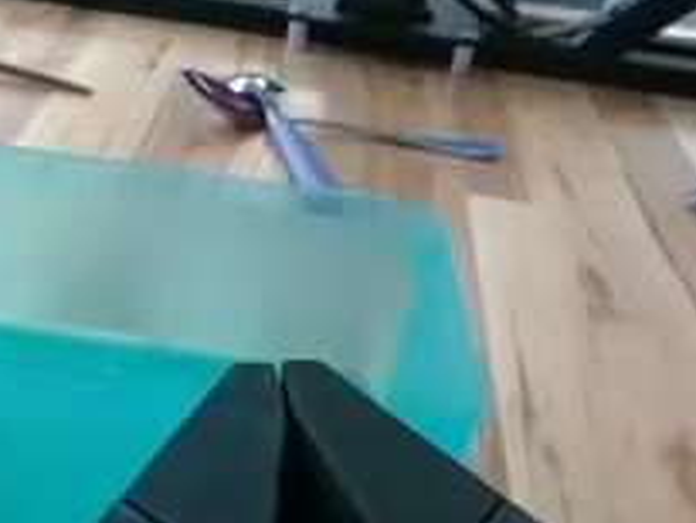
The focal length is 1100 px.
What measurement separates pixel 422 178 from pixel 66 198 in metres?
0.228

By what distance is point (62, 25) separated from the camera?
692mm

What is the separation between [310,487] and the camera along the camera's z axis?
0.085 meters

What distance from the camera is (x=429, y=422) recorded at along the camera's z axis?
291mm

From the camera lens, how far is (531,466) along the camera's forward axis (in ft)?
1.237

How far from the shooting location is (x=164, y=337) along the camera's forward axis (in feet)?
1.356

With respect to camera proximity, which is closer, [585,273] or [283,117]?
[585,273]

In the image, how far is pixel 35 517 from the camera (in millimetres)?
299

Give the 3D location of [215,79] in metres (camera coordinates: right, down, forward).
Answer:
(-0.076, -0.102, 0.613)

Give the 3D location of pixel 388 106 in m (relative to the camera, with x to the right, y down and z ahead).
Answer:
(0.021, -0.090, 0.649)

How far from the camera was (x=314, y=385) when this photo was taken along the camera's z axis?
0.100m

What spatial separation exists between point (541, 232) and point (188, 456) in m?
0.464

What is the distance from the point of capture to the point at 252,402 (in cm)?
9.3

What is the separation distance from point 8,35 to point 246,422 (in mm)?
622

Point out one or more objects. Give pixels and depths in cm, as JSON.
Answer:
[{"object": "green bin", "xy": [110, 337], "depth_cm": 40.6}]

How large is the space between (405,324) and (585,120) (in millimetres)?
352
